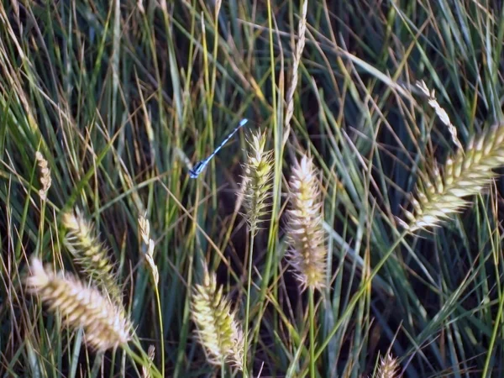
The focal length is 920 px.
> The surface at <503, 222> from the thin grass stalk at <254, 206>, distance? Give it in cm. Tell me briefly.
Roughly 21.8 cm in a straight line.
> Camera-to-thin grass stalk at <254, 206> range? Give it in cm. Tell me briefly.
38.9 cm from the camera.
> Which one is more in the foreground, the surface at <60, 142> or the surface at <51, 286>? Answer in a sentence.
It's the surface at <51, 286>.
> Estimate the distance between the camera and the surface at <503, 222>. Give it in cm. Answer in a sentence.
The surface at <503, 222> sits about 54.8 cm away.
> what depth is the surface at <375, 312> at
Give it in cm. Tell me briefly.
54.3 cm or so.
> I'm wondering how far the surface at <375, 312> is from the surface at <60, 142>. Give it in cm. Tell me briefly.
Best guess: 21.6 cm.
